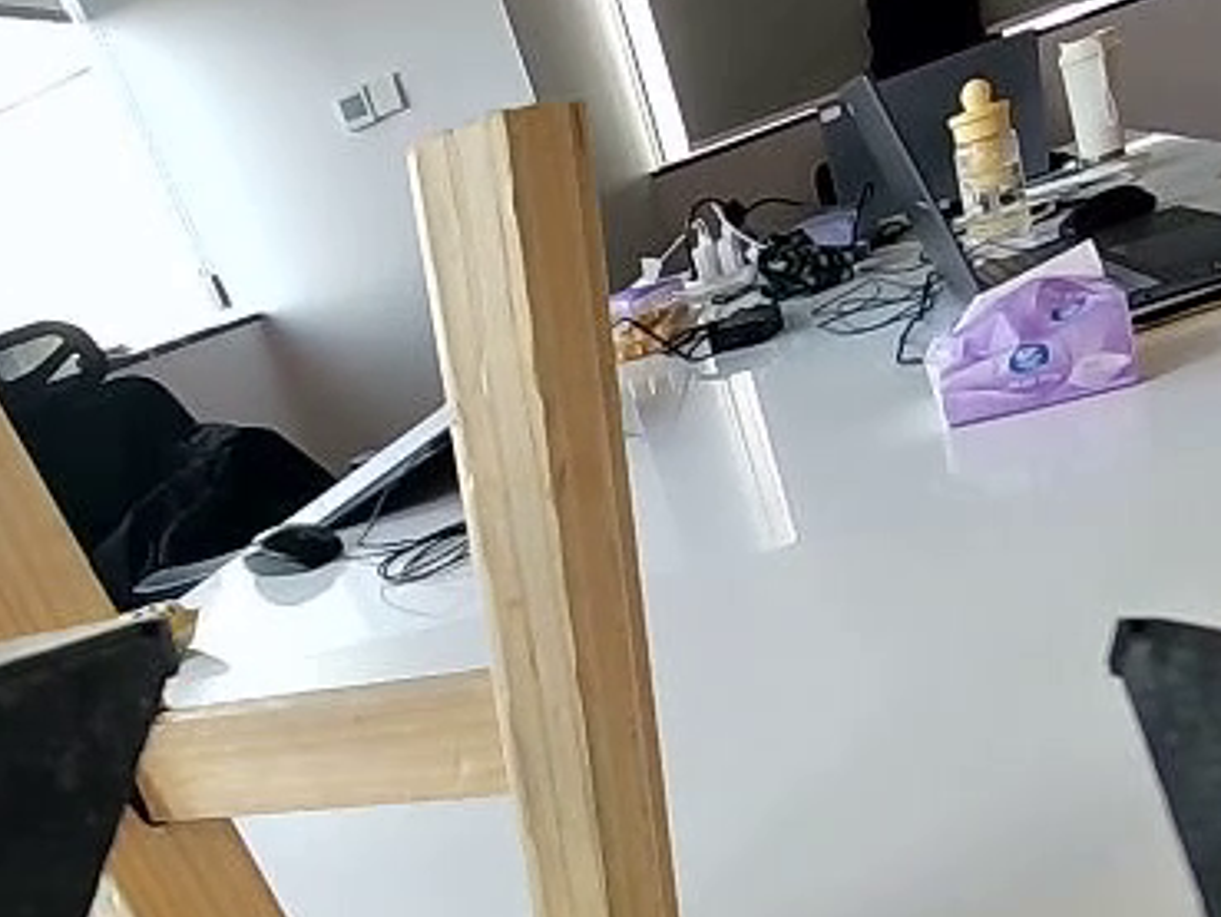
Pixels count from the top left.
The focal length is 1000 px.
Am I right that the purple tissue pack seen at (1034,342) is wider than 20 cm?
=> no
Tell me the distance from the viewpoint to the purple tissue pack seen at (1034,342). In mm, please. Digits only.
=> 638
